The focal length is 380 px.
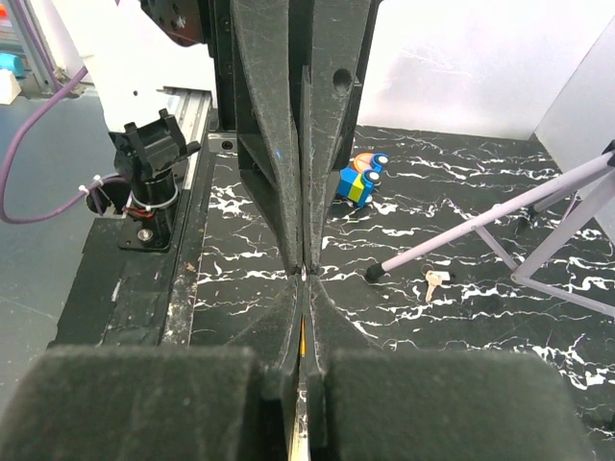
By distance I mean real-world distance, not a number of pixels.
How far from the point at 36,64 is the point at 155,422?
2.900 ft

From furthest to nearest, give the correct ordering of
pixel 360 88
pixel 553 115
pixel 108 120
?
pixel 553 115, pixel 108 120, pixel 360 88

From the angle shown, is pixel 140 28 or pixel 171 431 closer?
pixel 171 431

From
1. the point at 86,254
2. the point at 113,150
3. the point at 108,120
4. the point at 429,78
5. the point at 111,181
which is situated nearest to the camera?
the point at 108,120

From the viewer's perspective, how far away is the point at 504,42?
0.720m

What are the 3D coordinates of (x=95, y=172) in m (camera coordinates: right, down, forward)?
(-0.342, -0.100, 0.603)

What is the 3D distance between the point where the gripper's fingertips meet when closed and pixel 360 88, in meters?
0.082

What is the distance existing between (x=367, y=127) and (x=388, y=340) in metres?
0.469

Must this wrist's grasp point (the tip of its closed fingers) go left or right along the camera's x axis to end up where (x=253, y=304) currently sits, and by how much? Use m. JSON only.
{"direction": "left", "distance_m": 0.070}

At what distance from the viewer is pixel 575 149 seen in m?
0.760

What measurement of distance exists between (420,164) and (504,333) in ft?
1.147

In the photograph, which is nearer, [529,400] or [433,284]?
[529,400]

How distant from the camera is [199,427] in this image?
0.096 ft

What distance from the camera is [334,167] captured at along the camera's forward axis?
15.9 centimetres

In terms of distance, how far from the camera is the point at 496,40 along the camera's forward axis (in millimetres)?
716

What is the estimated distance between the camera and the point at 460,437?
0.029 metres

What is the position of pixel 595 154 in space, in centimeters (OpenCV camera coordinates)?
(55.2, -15.4, 71.6)

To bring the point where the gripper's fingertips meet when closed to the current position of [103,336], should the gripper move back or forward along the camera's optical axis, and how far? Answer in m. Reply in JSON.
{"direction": "forward", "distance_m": 0.289}

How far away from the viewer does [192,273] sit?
0.516 m

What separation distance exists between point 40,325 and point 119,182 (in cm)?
24.3

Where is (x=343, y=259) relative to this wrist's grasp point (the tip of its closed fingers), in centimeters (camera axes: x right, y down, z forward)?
(5.4, 1.8, 40.9)

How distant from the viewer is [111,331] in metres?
0.444

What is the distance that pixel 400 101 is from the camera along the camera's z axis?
0.806m

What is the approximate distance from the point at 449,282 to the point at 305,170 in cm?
47.0

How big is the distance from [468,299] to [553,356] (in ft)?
0.420

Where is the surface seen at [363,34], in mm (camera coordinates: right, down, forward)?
(22, -78, 145)
